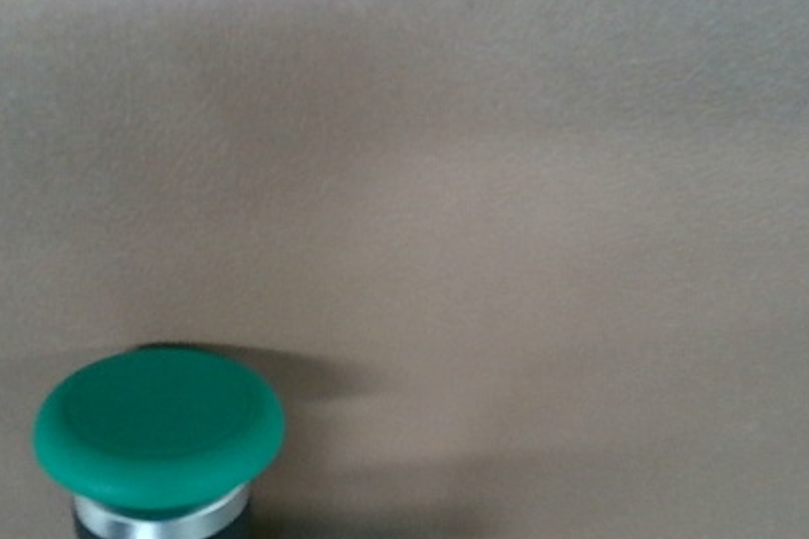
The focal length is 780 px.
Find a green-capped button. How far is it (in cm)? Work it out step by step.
Position in the image: (151, 431)
Opposite edges: (35, 431), (282, 431)
Size in pixels = 282 - 35 = 247 px
Physical size ≈ 3.7 cm
Distance from the camera = focal length * physical size / size in pixels = 780 * 3.7 / 247 = 11.7 cm
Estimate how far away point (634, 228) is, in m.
0.125
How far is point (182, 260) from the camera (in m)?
0.130
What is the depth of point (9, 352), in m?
0.139
